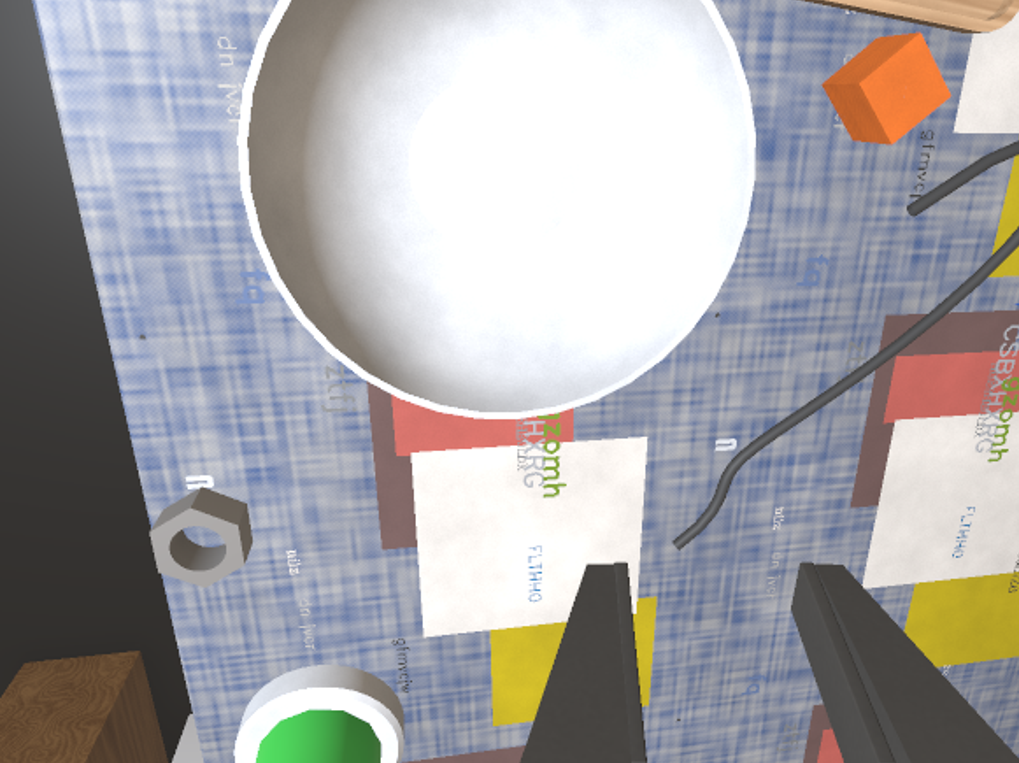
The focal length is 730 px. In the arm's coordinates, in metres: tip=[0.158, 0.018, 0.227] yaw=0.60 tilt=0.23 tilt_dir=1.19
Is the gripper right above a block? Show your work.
Block: pixel (886, 88)
Going straight down, the gripper lands at: (510, 251)
Gap right in the image ≈ 0.160 m
Gap up in the image ≈ 0.067 m
Image right, in the arm's axes = (cos(yaw), sin(yaw)) = (cos(0.60), sin(0.60)) = (0.825, 0.565)
Image up, in the arm's axes = (-sin(yaw), cos(yaw)) = (-0.565, 0.825)
Move = gap right × image right + gap up × image up = 0.160 × (0.825, 0.565) + 0.067 × (-0.565, 0.825) = (0.094, 0.146) m
New position = tip + move = (0.158, 0.018) + (0.094, 0.146) = (0.252, 0.164) m
Distance to move = √(0.094² + 0.146²) = 0.174 m
Lined up (within 0.02 m)? 0.174 ≥ 0.02, so no
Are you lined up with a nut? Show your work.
Nut: pixel (193, 555)
Going straight down, the gripper lands at: (510, 251)
Gap right in the image ≈ -0.160 m
Gap up in the image ≈ -0.140 m
Image right, in the arm's axes = (cos(yaw), sin(yaw)) = (cos(0.60), sin(0.60)) = (0.825, 0.565)
Image up, in the arm's axes = (-sin(yaw), cos(yaw)) = (-0.565, 0.825)
Move = gap right × image right + gap up × image up = -0.160 × (0.825, 0.565) + (-0.140) × (-0.565, 0.825) = (-0.053, -0.206) m
New position = tip + move = (0.158, 0.018) + (-0.053, -0.206) = (0.105, -0.188) m
Distance to move = √((-0.053)² + (-0.206)²) = 0.213 m
Lined up (within 0.02 m)? 0.213 ≥ 0.02, so no
